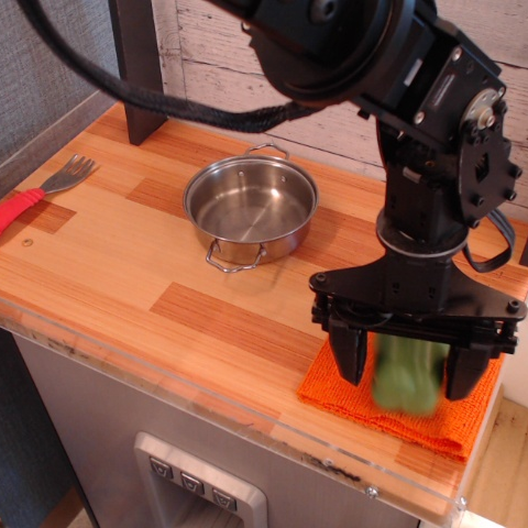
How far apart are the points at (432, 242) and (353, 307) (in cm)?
7.7
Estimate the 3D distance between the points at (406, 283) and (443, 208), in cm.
4.9
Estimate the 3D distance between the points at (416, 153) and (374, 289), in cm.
8.0
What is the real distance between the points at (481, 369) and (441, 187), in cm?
11.4
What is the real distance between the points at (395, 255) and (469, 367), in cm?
8.4
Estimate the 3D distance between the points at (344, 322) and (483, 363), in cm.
7.0
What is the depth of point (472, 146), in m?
0.242
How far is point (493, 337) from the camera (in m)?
0.322
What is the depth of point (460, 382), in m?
0.343
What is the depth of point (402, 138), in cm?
28.7
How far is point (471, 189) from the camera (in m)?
0.259
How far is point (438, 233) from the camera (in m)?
0.278
